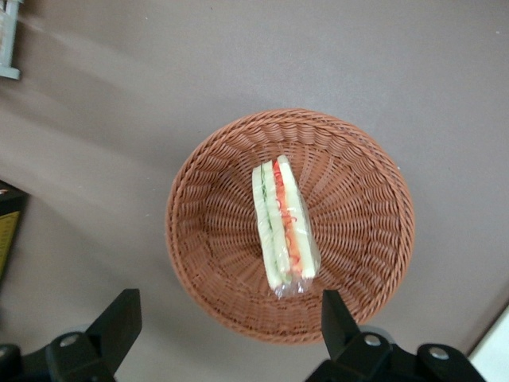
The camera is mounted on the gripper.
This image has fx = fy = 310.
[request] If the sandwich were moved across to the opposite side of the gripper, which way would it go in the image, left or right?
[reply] left
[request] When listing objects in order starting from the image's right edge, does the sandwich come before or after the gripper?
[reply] before
